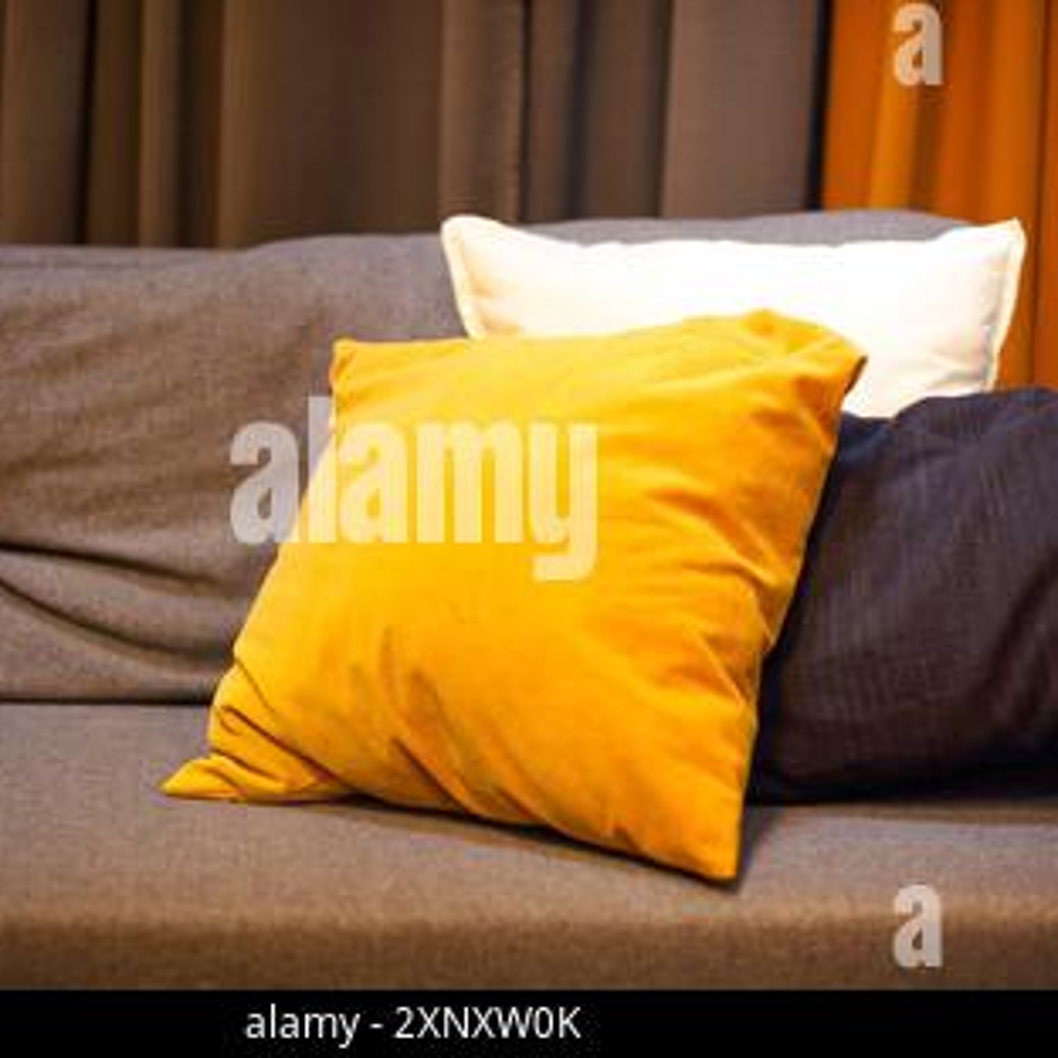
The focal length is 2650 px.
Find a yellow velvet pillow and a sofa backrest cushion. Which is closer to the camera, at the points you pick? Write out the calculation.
Yellow velvet pillow: pixel (540, 584), depth ≈ 197.0 cm
Sofa backrest cushion: pixel (127, 439), depth ≈ 234.9 cm
Depths: 197.0 < 234.9
Closer to the camera: yellow velvet pillow
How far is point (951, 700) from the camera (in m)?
1.992
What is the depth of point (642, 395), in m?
2.031
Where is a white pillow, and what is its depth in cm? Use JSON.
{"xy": [829, 286], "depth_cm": 227.7}
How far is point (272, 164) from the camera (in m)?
2.758
